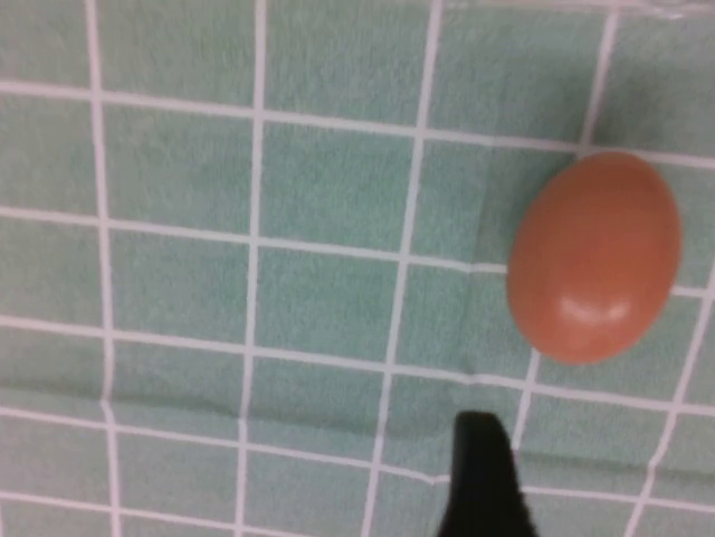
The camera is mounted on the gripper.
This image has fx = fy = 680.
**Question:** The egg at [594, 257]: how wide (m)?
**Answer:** 0.041 m

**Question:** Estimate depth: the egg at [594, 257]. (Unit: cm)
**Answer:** 17.3 cm

